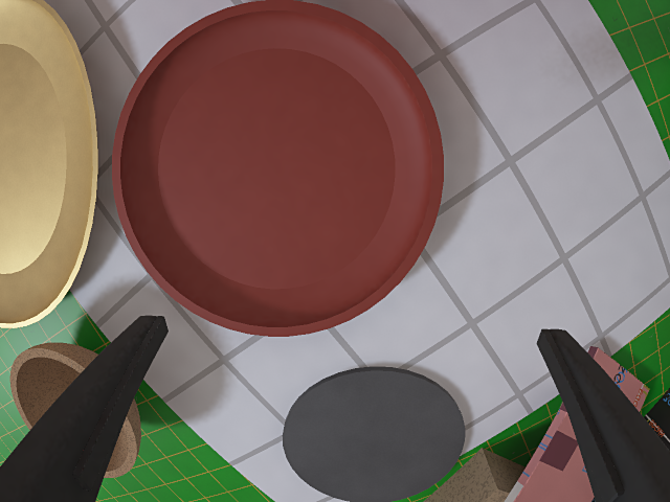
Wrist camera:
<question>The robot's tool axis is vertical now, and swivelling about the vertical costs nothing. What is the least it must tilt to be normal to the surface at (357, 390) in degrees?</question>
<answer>0</answer>
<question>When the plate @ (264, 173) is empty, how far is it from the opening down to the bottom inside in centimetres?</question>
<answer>1</answer>
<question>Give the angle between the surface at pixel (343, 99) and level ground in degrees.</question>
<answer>0</answer>
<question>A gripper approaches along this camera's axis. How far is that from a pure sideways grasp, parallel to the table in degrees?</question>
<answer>74</answer>
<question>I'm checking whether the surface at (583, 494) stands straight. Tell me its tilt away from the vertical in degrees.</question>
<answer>68</answer>
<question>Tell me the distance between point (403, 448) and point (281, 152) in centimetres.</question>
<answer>16</answer>
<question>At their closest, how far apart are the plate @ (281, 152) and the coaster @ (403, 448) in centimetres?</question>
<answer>3</answer>
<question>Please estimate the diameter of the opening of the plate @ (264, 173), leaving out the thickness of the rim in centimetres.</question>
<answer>13</answer>
